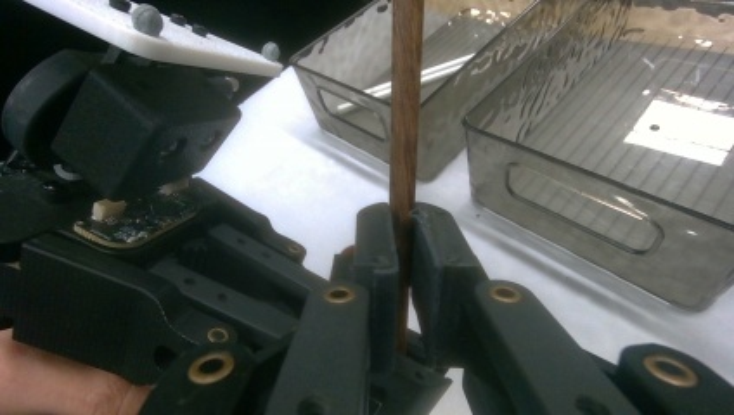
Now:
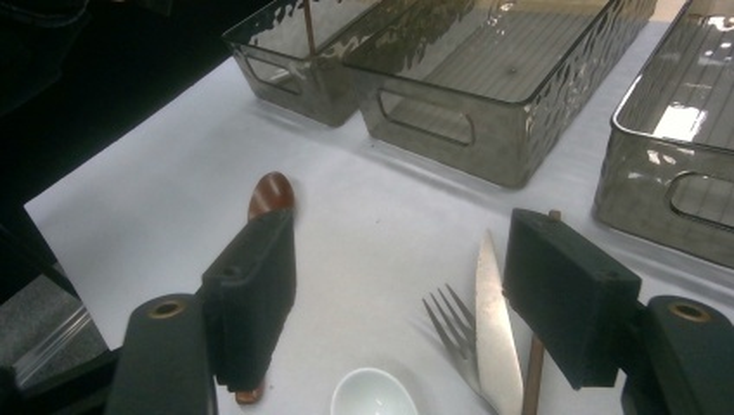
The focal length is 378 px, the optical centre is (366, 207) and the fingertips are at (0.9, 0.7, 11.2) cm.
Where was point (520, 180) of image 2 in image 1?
[703, 303]
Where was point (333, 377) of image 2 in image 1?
out of view
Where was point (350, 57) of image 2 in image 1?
[471, 117]
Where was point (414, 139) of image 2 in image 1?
[544, 221]
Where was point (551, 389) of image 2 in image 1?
out of view
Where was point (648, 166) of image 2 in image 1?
out of view
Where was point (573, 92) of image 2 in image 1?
out of view
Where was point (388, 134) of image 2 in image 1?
[504, 206]
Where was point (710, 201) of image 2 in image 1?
out of view
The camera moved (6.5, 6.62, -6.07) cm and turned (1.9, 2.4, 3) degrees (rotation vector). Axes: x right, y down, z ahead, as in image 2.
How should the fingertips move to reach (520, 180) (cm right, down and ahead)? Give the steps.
Match in image 1: (703, 303)
Lens distortion: small
Corrected for the turn = (703, 303) rotated by (-1.9, -2.4, -3) degrees = (683, 296)
Disparity in x = 683 − 520 = 163 px
Pixels from centre = 683 − 366 = 317 px
Depth = (focal length × move right − pixels from centre × move ahead) / disparity = (378 × 6.5 − 317 × (-6.07)) / 163 = (2457 − (-1924.19)) / 163 = 4381.19 / 163 = 26.9 cm
Right of the camera = (x − centre x) × depth / focal length = (520 − 366) × 26.9 / 378 = 11.0 cm
Down from the camera = (y − centre y) × depth / focal length = (180 − 207) × 26.9 / 378 = -1.9 cm
Offset = (right, down, depth) − fingertips = (11.0, -1.9, 26.9) − (0.9, 0.7, 11.2) = (10.1, -2.6, 15.7) cm
Between the fingers? no
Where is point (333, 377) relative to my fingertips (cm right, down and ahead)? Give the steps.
Match in image 1: out of view, so can't triangulate
Depth by eye ≈ 22.1 cm
Right of the camera = (x − centre x) × depth / focal length = (333 − 366) × 22.1 / 378 = -1.9 cm
Down from the camera = (y − centre y) × depth / focal length = (377 − 207) × 22.1 / 378 = 9.9 cm
Offset = (right, down, depth) − fingertips = (-1.9, 9.9, 22.1) − (0.9, 0.7, 11.2) = (-2.8, 9.2, 10.9) cm
Between the fingers? no
